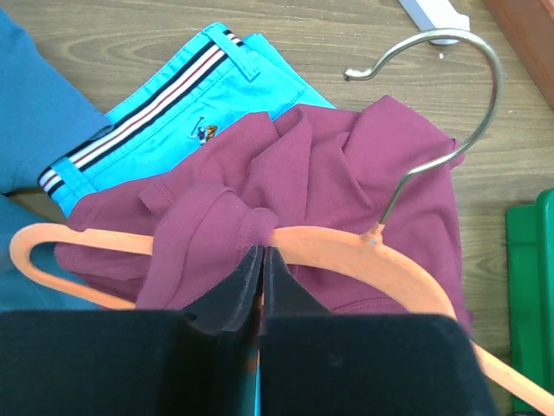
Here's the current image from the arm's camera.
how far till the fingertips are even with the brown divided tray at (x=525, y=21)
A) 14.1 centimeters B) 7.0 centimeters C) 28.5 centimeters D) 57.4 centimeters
C) 28.5 centimeters
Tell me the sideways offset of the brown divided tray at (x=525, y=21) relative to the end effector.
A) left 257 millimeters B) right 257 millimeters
B) right 257 millimeters
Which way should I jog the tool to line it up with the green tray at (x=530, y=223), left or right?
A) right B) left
A) right
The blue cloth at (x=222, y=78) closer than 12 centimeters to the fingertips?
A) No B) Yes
A) No
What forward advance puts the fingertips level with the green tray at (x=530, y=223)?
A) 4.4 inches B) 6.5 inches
A) 4.4 inches
